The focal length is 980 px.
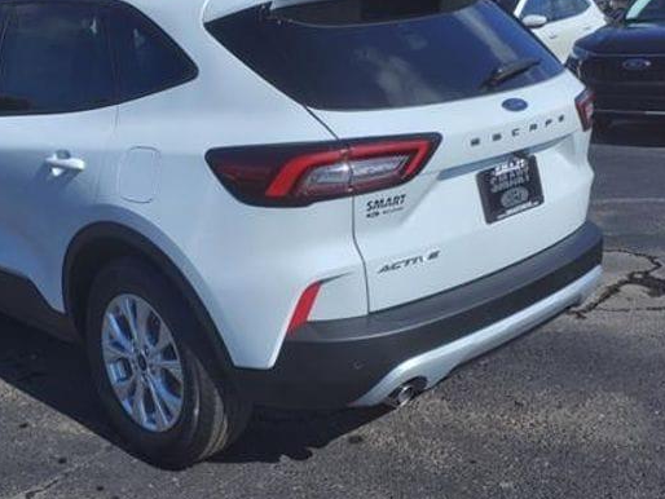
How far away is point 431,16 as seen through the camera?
354 cm

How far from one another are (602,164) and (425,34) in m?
5.94

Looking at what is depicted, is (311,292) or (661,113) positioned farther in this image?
(661,113)

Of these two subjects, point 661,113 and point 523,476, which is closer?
point 523,476

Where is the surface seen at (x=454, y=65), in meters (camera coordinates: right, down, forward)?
(0.42, -0.64, 3.45)

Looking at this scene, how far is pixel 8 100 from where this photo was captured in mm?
4117

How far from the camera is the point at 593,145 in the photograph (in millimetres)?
9940

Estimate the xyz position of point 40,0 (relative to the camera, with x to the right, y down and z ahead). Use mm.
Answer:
(-1230, -1051, 4050)

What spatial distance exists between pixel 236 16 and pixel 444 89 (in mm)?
745

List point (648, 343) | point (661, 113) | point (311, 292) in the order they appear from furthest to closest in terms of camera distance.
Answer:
1. point (661, 113)
2. point (648, 343)
3. point (311, 292)

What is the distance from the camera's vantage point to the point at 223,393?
3.40m

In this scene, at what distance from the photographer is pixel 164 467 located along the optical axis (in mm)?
3680

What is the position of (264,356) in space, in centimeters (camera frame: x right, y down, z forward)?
(-22, 34, 312)

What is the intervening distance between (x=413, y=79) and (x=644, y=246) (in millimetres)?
3540

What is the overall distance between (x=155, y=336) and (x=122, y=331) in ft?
0.68

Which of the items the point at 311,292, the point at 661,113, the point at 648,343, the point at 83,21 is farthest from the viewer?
the point at 661,113

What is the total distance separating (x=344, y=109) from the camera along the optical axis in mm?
3054

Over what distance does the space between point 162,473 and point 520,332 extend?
1418 millimetres

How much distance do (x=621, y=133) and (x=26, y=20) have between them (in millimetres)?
7775

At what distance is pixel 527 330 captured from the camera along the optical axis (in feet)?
11.8

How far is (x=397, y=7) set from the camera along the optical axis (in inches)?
136

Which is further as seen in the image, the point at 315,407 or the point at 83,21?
the point at 83,21

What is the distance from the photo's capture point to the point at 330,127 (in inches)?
118
